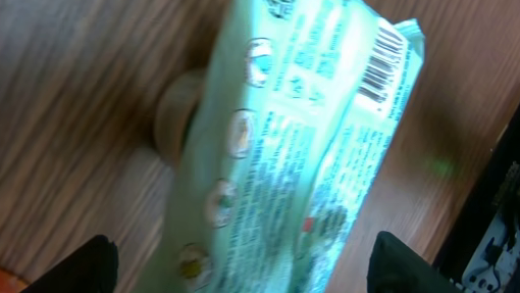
Query: Does reaching the snack bag at [312, 72] mean moving the hand left or right?
Result: right
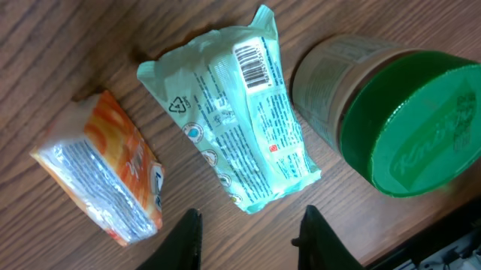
Query: Does reaching the snack bag at [214, 81] mean moving the hand left or right?
Result: left
